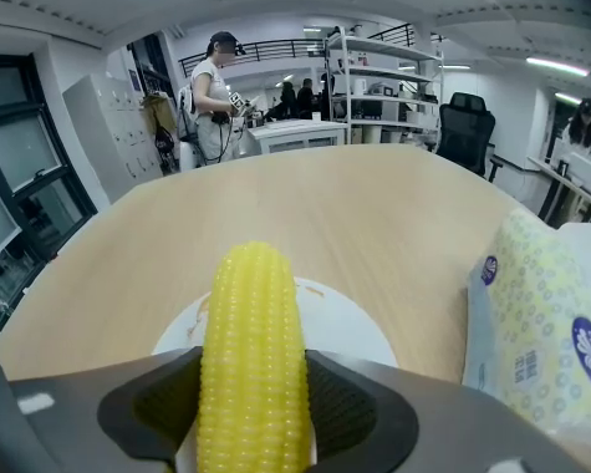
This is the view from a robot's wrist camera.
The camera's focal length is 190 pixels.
**Does the camera see the point at (x=368, y=127) at a greater distance than the point at (x=387, y=208)? (Y/N)**
Y.

**I'd like to know how much farther the point at (x=144, y=106) is than the point at (x=406, y=249) from where the camera is. (Unit: mm)**
Roughly 1959 mm.

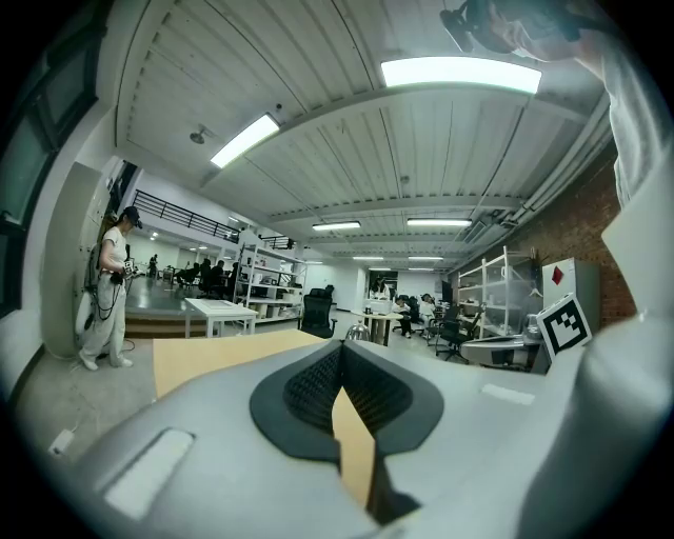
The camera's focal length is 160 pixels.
**Does the camera see the point at (x=373, y=210) at a greater distance than the point at (x=388, y=177)? (Y/N)**
Y.

**I'd like to know how much farther the point at (x=470, y=237) is than the point at (x=384, y=171) from where the camera is. (Unit: mm)**
Roughly 1077 mm.

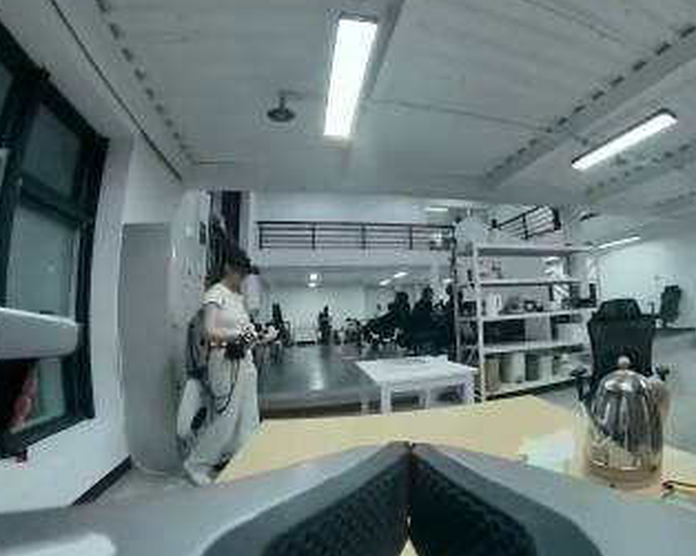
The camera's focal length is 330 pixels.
**Does the camera see the point at (x=504, y=311) at a greater distance than the point at (x=147, y=382)? (Y/N)**
Y.

